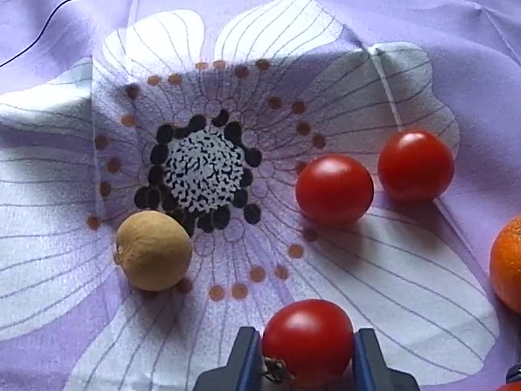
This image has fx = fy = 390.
Input: Does the red tomato at pixel <308, 336> measure over 1 cm across?
Output: yes
Input: Where the purple flowered cloth at pixel <128, 66> is the reference, is the red tomato at pixel <308, 336> right or left of it in the photo?
Output: right
Input: Which horizontal direction does the small brown fruit at pixel <153, 249> take toward the red tomato at pixel <308, 336> in this image, right or left?
Output: right
Input: With respect to the picture, does the red tomato at pixel <308, 336> head down or up to reach the purple flowered cloth at pixel <128, 66>?
Output: up
Input: Starting at the purple flowered cloth at pixel <128, 66> in the picture, would you move down or up to reach the small brown fruit at pixel <153, 249>?
Output: down
